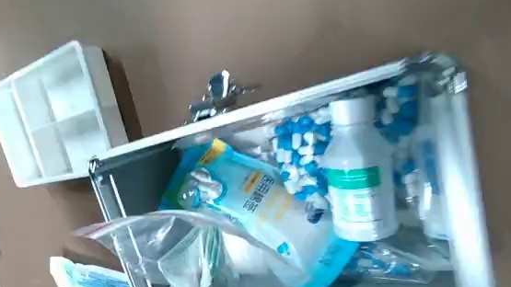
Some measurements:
Any idea how wide the disinfectant bottle is in millimetres? ~43 mm.
what is distance of the disinfectant bottle to the camera
(Unit: millimetres) ~236 mm.
I'd like the real length of the disinfectant bottle, please. (Unit: millimetres) ~98 mm.
